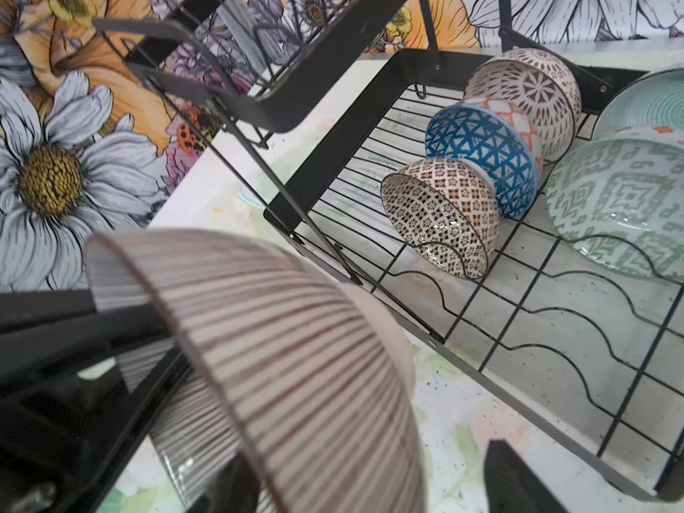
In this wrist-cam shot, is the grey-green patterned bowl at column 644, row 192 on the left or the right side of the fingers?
right
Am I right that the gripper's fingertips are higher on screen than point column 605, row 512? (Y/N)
Y
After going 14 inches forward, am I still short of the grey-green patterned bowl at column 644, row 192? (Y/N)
N
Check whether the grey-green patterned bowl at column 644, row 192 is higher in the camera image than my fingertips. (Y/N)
Y
